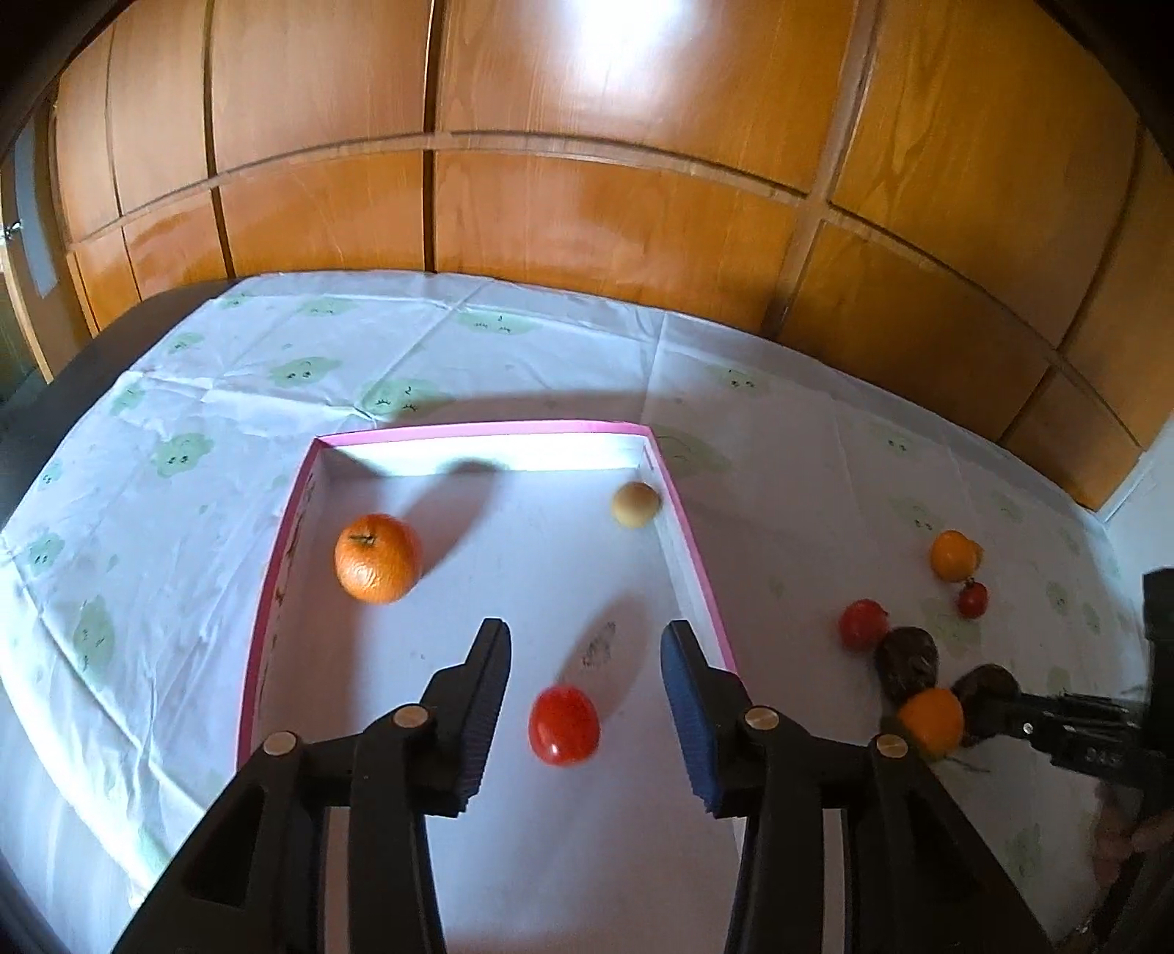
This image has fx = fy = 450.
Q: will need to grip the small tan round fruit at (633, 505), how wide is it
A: 0.022 meters
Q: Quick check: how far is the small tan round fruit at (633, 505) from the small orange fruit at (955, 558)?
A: 0.237 meters
